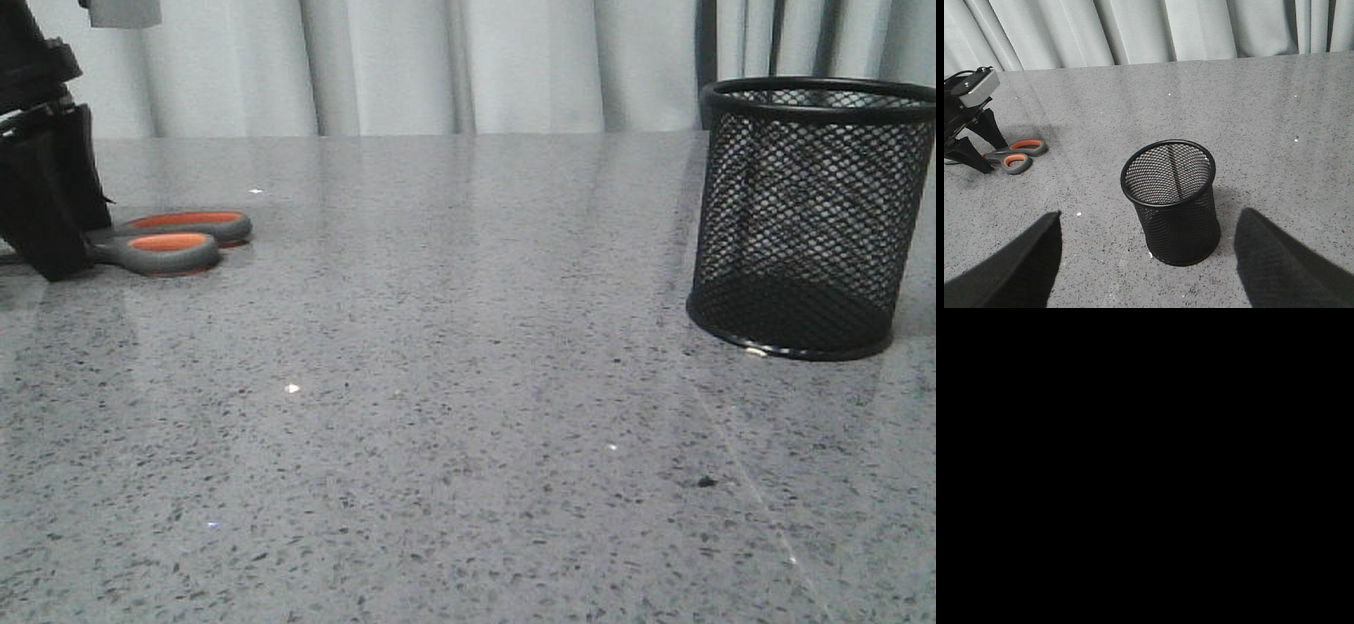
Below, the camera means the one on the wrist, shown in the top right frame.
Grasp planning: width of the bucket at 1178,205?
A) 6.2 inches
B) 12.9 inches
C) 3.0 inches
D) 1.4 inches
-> C)
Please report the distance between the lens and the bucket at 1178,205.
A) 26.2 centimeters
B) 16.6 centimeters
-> A)
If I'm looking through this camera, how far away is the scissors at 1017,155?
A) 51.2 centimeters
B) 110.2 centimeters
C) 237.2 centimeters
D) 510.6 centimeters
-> A)
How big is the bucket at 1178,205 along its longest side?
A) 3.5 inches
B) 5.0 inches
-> B)
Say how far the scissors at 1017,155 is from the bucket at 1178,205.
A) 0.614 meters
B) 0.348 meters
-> B)
